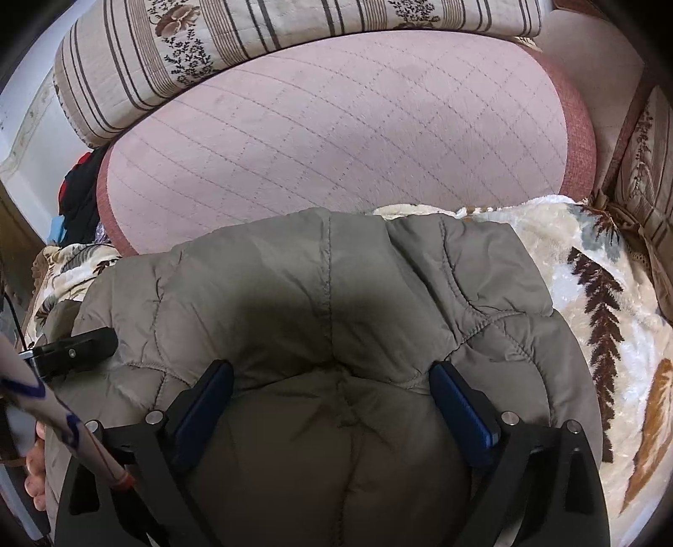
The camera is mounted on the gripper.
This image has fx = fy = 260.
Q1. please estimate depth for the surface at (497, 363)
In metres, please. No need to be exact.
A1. Around 0.10 metres.

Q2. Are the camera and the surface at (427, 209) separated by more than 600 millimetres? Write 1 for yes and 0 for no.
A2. 0

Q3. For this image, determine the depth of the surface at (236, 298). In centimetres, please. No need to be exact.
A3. Roughly 12 centimetres.

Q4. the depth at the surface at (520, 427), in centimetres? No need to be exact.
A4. The depth is 6 centimetres.

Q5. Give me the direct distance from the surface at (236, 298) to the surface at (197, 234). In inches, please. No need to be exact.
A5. Around 10 inches.

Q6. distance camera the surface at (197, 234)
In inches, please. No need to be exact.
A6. Close to 12 inches.

